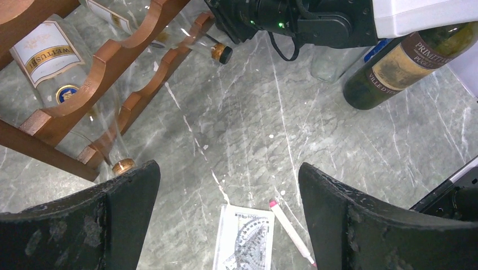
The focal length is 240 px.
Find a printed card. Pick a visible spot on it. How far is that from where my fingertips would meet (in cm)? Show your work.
Where the fingertips would meet: pixel (228, 165), depth ≈ 14.9 cm
Printed card: pixel (246, 237), depth ≈ 35.1 cm
Forward = object depth - fingertip depth = 35.1 - 14.9 = 20.2 cm
Right of the fingertips ≈ 1.7 cm
Down from the fingertips ≈ 12.8 cm
Straight-line distance = √(forward² + right² + down²) = √(20.2² + 1.7² + 12.8²) = 24.0 cm
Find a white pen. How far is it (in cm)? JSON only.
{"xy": [290, 230], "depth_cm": 36.4}
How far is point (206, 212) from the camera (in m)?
0.354
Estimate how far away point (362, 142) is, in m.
0.444
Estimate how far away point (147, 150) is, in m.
0.367
